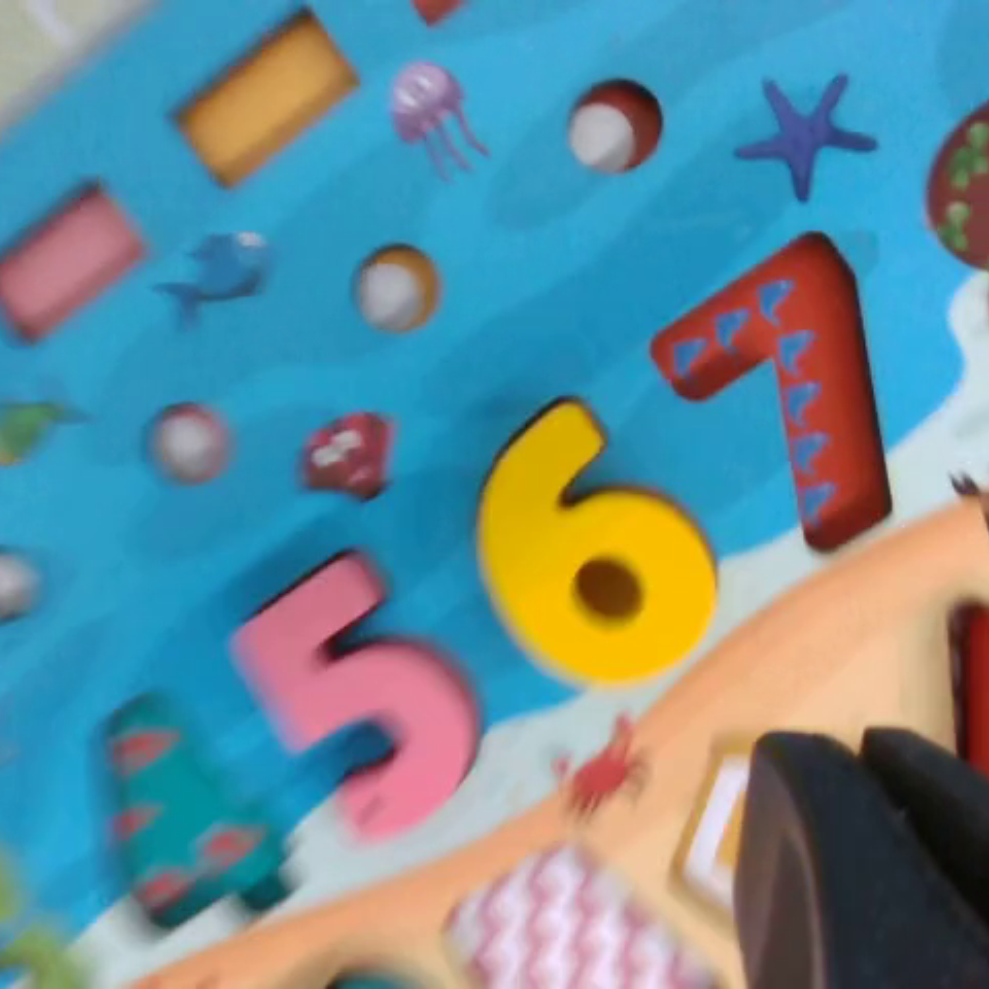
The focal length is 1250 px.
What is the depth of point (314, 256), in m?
0.190
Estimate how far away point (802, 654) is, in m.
0.190
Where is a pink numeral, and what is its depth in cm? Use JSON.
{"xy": [394, 680], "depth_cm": 18.8}
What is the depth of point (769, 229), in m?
0.181
